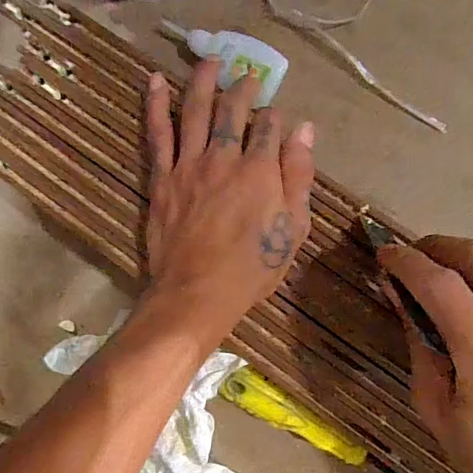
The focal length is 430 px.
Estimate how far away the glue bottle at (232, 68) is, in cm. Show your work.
Edge pixels: (161, 19), (279, 86)
Actual span: about 9.9 cm
Apparent span = sqrt((279 - 161)^2 + (86 - 19)^2) = 136 px
Depth = focal length * actual span / apparent span = 430 * 9.9 / 136 = 31.3 cm
